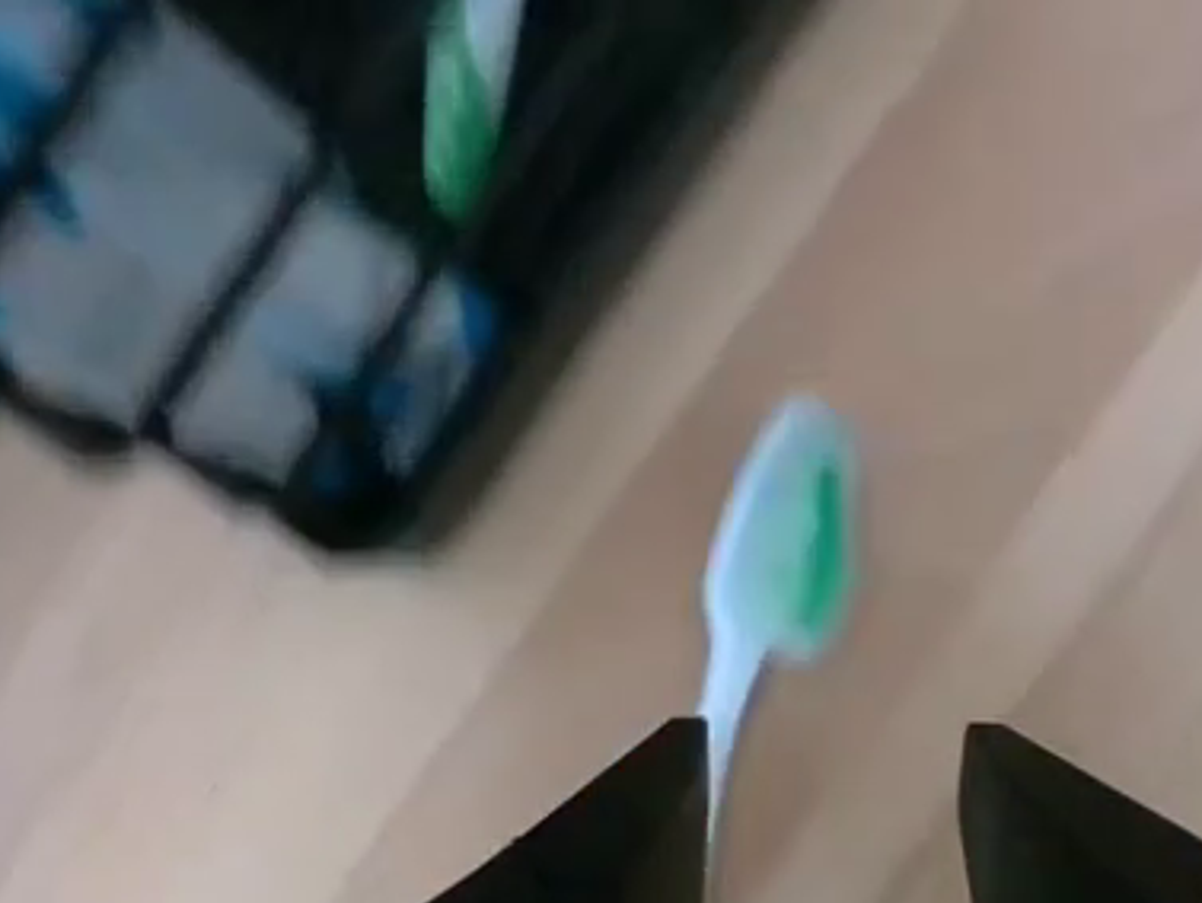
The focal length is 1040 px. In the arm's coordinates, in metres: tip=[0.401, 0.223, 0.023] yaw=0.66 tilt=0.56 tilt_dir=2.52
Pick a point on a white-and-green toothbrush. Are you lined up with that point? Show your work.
White-and-green toothbrush: pixel (782, 556)
Spot straight below the gripper: (850, 766)
Offset right in the picture ≈ -0.008 m
Offset up in the picture ≈ 0.028 m
Picture right, in the arm's axes = (cos(yaw), sin(yaw)) = (cos(0.66), sin(0.66)) = (0.790, 0.613)
Picture up, in the arm's axes = (-sin(yaw), cos(yaw)) = (-0.613, 0.790)
Move = offset right × picture right + offset up × picture up = -0.008 × (0.790, 0.613) + 0.028 × (-0.613, 0.790) = (-0.023, 0.017) m
New position = tip + move = (0.401, 0.223) + (-0.023, 0.017) = (0.378, 0.240) m
Distance to move = √((-0.023)² + 0.017²) = 0.029 m
Lined up (within 0.02 m)? 0.029 ≥ 0.02, so no
